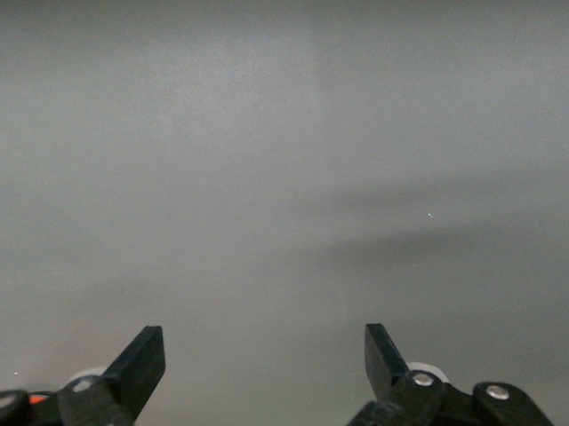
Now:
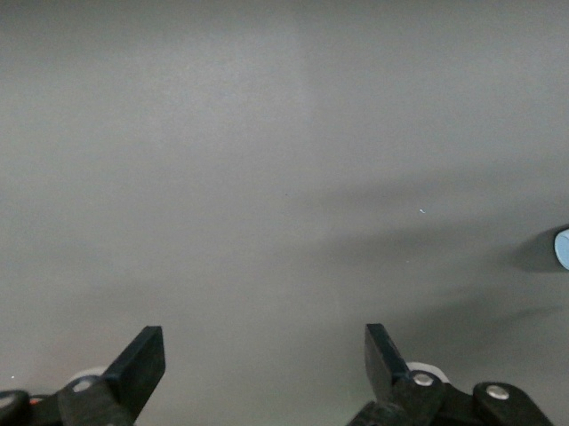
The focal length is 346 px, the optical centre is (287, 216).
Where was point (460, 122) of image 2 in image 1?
[470, 127]
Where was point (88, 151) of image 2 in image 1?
[98, 148]
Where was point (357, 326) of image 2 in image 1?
[360, 326]
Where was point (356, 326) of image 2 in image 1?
[360, 326]
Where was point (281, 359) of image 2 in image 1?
[285, 361]
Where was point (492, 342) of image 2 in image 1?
[496, 347]
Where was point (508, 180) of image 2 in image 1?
[517, 186]
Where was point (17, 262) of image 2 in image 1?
[23, 258]
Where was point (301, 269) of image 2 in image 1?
[309, 270]
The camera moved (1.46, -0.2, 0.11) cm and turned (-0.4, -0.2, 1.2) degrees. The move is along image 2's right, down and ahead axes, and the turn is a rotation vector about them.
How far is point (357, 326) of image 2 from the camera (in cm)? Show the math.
Match in image 1: (360, 326)
Lens distortion: small
With the camera's turn undone = (360, 326) rotated by (0.4, 0.2, -1.2) degrees = (363, 322)
Parallax in x = 363 - 357 = 6 px, too small to triangulate
Estimated depth ≈ 53.5 cm
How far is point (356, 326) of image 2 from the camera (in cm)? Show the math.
Match in image 1: (360, 326)
Lens distortion: small
With the camera's turn undone = (360, 326) rotated by (0.4, 0.2, -1.2) degrees = (363, 322)
Parallax in x = 363 - 356 = 7 px, too small to triangulate
Estimated depth ≈ 53.5 cm
